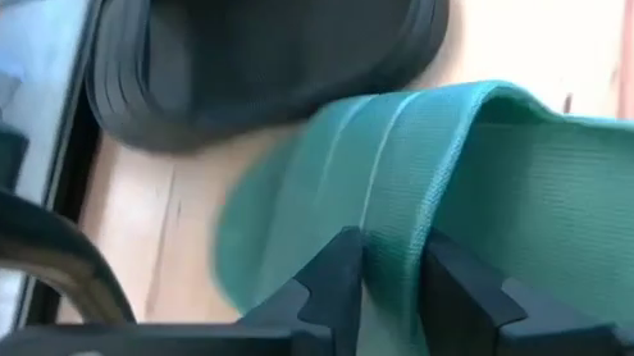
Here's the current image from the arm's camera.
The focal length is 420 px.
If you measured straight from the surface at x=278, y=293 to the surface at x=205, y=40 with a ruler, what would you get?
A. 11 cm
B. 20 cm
B. 20 cm
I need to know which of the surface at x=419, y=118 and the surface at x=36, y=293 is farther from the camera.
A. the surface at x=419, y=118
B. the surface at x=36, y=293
B. the surface at x=36, y=293
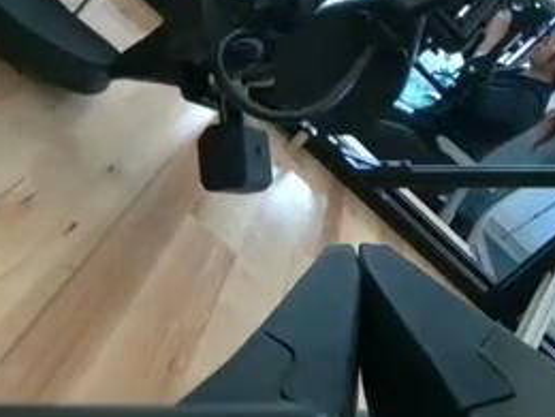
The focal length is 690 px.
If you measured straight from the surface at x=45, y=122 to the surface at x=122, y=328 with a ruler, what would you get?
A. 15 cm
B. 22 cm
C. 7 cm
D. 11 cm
A. 15 cm
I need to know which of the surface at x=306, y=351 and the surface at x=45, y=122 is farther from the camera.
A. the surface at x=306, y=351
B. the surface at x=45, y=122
B. the surface at x=45, y=122
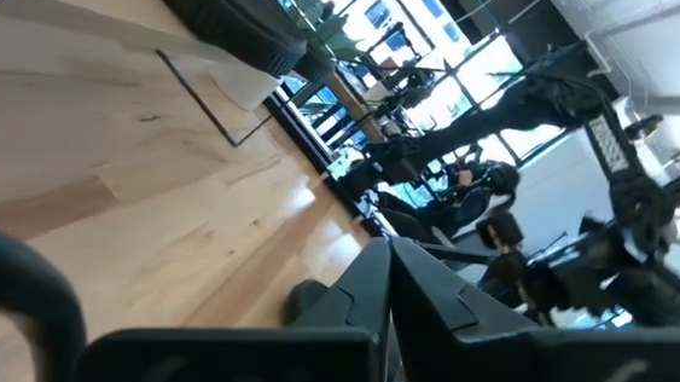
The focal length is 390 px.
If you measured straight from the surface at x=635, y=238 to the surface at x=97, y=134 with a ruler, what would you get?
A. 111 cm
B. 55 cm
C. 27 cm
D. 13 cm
B. 55 cm
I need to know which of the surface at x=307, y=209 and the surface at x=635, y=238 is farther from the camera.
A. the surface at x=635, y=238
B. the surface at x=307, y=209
B. the surface at x=307, y=209
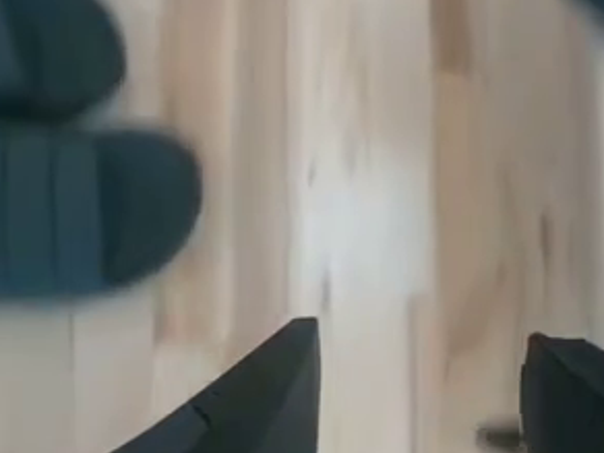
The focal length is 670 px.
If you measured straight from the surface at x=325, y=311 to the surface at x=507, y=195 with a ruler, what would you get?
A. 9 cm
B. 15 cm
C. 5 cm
B. 15 cm
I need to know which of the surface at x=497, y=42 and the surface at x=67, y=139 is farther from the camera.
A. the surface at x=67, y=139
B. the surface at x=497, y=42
B. the surface at x=497, y=42
